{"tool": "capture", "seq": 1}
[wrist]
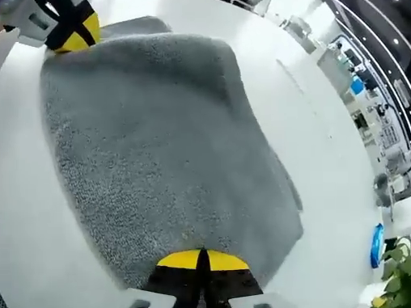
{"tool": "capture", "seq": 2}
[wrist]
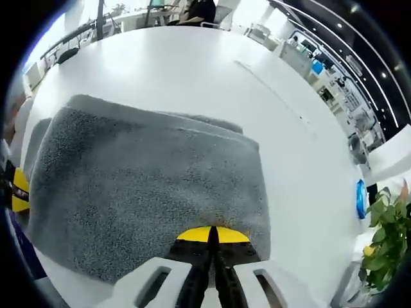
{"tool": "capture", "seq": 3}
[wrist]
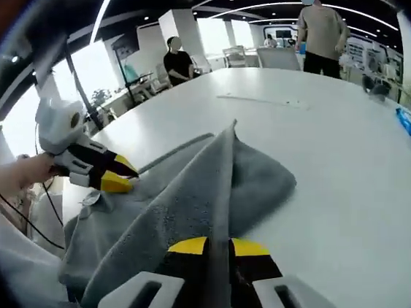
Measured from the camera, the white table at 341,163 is 17 centimeters away.
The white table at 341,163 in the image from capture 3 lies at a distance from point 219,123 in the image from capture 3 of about 25 centimeters.
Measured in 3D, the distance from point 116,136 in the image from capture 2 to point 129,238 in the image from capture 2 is 9 centimeters.
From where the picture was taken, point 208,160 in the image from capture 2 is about 13 centimeters away.
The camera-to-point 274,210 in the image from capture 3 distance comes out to 15 centimeters.
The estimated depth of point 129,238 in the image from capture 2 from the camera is 8 centimeters.
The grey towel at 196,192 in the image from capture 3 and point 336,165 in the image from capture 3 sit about 20 centimeters from each other.
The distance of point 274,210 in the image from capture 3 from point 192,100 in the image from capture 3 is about 47 centimeters.
